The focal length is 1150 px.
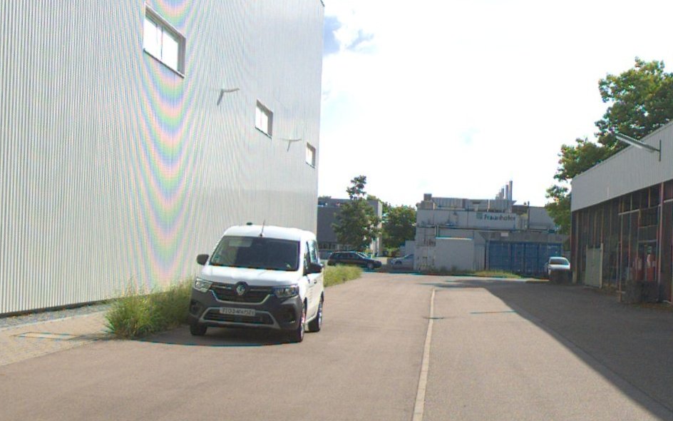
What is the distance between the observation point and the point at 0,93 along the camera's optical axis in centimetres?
1893

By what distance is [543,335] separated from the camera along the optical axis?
21.8 metres

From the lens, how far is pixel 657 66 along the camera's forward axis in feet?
239

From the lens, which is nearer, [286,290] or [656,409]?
[656,409]

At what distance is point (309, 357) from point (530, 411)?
549 centimetres

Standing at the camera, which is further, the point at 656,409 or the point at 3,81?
the point at 3,81

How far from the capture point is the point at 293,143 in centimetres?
5425

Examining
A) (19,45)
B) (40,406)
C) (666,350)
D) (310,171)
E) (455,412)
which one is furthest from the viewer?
(310,171)

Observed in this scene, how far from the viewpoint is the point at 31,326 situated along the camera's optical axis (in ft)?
62.2

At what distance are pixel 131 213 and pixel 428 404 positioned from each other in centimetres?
1569

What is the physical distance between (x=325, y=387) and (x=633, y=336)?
1007cm

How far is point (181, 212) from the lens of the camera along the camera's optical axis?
104ft

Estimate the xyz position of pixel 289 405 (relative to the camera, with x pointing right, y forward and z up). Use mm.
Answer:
(-457, 11496, -1843)

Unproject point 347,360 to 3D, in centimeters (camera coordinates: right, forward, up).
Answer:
(16, 1629, -202)

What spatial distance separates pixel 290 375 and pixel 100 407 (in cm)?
367

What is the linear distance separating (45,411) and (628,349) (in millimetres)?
10692

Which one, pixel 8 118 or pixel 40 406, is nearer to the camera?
pixel 40 406

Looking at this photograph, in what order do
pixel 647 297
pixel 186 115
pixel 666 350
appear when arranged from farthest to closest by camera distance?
pixel 647 297, pixel 186 115, pixel 666 350

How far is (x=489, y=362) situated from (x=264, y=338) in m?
4.44

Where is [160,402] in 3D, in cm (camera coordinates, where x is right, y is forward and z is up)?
(-170, 1143, -178)

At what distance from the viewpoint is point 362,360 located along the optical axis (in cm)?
1642

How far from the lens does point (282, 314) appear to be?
18.2 meters

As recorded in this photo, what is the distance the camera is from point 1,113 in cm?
1892
